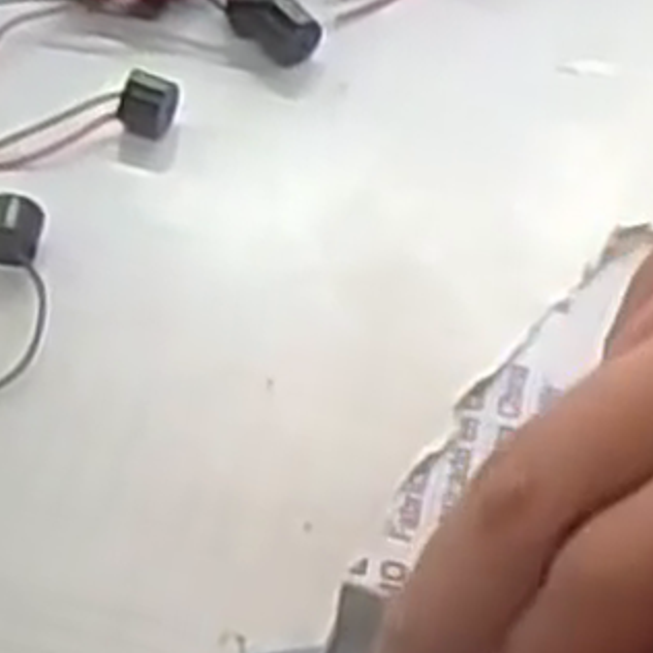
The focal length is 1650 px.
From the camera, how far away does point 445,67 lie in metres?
0.372

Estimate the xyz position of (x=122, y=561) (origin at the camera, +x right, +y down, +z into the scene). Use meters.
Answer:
(-0.037, 0.042, 0.294)

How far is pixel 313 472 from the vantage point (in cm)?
30.6

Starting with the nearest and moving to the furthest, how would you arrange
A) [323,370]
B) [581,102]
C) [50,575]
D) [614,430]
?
[614,430] → [50,575] → [323,370] → [581,102]

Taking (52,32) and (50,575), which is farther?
(52,32)

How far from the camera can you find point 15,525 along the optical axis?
0.298m

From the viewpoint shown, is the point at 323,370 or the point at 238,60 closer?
the point at 323,370

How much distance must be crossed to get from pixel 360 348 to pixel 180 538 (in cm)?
5.5

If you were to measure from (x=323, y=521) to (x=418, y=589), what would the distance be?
0.063 meters

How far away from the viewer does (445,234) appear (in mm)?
343

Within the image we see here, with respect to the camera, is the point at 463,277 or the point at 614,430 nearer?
the point at 614,430

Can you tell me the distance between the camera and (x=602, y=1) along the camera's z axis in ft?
1.259

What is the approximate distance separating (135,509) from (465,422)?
0.213ft

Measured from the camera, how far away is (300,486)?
304 millimetres

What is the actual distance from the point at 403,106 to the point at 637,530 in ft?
0.554

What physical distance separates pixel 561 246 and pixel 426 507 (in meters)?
0.069

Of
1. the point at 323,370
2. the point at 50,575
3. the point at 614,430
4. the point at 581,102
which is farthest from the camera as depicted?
the point at 581,102

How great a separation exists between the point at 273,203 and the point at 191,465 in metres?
0.067

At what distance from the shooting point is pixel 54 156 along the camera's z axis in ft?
1.141

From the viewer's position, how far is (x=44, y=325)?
32.1 cm

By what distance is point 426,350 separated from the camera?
0.325m

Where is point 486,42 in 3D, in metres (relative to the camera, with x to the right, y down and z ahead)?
(0.036, -0.064, 0.377)

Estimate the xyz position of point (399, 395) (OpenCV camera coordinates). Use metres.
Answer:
(0.014, 0.013, 0.318)
